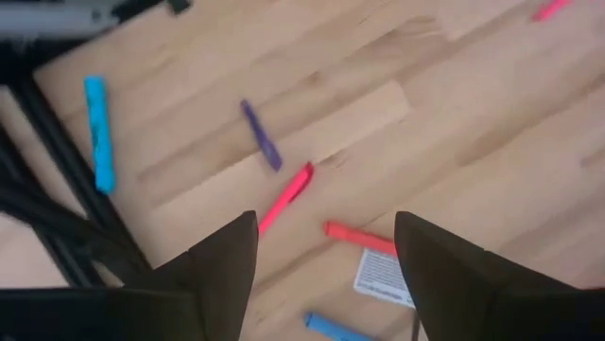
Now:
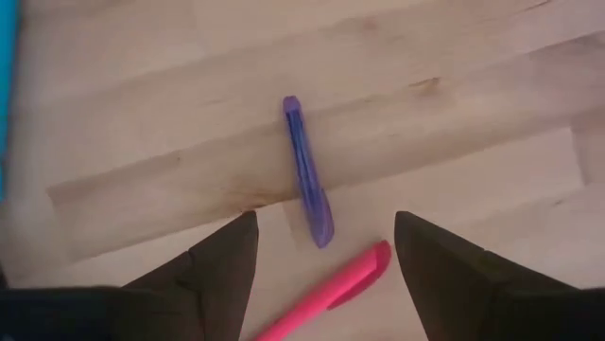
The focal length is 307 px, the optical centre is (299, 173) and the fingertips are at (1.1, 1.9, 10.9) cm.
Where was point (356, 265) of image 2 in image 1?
[298, 177]
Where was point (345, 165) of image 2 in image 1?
[280, 128]
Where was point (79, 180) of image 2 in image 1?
[150, 167]
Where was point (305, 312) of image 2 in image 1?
[277, 207]
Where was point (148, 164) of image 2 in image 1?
[180, 151]
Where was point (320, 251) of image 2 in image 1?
[278, 174]
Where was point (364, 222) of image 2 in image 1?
[297, 154]
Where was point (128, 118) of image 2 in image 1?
[165, 131]
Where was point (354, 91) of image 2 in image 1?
[275, 89]
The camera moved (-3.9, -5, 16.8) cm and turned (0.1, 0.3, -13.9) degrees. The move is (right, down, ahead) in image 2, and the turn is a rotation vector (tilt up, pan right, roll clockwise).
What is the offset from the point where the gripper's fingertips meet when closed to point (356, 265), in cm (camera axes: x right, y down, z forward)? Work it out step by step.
Match in image 1: (298, 177)
Lens distortion: small
Without the rotation = (298, 177) rotated by (-0.1, -0.3, 13.9) degrees = (295, 177)
Parallax in y = 177 - 265 = -88 px
Pixels from centre = 177 - 173 = 4 px
Depth = (focal length · move down - pixels from centre · move ahead) / parallax = (307 · (-5) - 4 · 16.8) / (-88) = (-1535 - 67.2) / (-88) = -1602.2 / (-88) = 18.2 cm
Right of the camera = (x - centre x) · depth / focal length = (356 - 299) · 18.2 / 307 = 3.4 cm
Down from the camera = (y - centre y) · depth / focal length = (265 - 173) · 18.2 / 307 = 5.5 cm
Offset = (right, down, depth) - fingertips = (3.4, 5.5, 18.2) - (1.1, 1.9, 10.9) = (2.3, 3.6, 7.3) cm
Between the fingers? no
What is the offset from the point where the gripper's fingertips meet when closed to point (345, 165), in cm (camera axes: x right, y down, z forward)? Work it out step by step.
Match in image 1: (280, 128)
Lens distortion: small
Without the rotation = (280, 128) rotated by (-0.1, -0.3, 13.9) degrees = (290, 125)
Parallax in x = 290 - 345 = -55 px
Pixels from centre = 290 - 299 = -9 px
Depth = (focal length · move right - pixels from centre · move ahead) / parallax = (307 · (-3.9) - (-9) · 16.8) / (-55) = (-1197.3 - (-151.2)) / (-55) = -1046.1 / (-55) = 19.0 cm
Right of the camera = (x - centre x) · depth / focal length = (345 - 299) · 19.0 / 307 = 2.8 cm
Down from the camera = (y - centre y) · depth / focal length = (165 - 173) · 19.0 / 307 = -0.5 cm
Offset = (right, down, depth) - fingertips = (2.8, -0.5, 19.0) - (1.1, 1.9, 10.9) = (1.7, -2.4, 8.1) cm
Between the fingers? no
